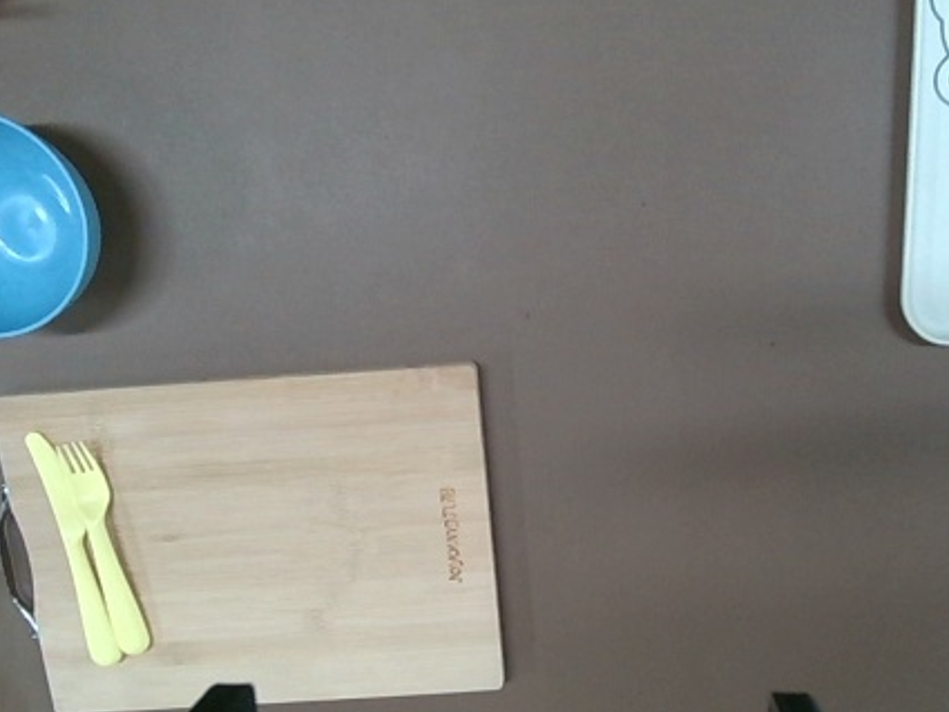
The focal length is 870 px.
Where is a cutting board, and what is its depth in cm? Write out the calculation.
Location: (300, 521)
Opposite edges: (29, 558), (490, 526)
Size in pixels = √((490 − 29)² + (558 − 526)²) = 462 px
Real size ≈ 32.5 cm
Depth = focal length × real size / size in pixels = 870 × 32.5 / 462 = 61.2 cm
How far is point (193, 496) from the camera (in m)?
0.596
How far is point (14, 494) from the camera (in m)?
0.594
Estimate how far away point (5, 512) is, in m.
0.605
